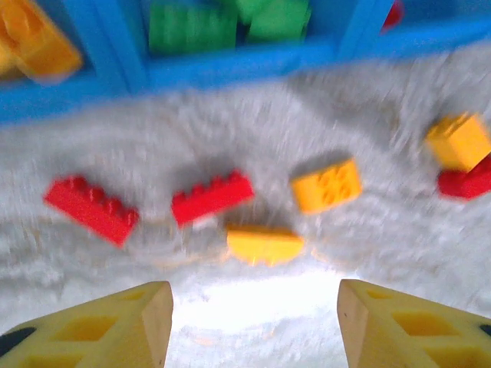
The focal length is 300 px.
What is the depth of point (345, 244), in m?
0.29
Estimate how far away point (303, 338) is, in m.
0.29
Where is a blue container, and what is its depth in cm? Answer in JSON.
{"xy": [24, 100], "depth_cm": 18.0}
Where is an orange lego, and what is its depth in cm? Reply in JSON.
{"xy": [319, 191], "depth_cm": 25.6}
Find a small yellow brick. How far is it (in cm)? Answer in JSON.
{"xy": [255, 244], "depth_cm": 23.9}
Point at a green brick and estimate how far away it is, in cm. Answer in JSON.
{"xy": [181, 30], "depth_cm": 22.1}
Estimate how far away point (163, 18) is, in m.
0.22
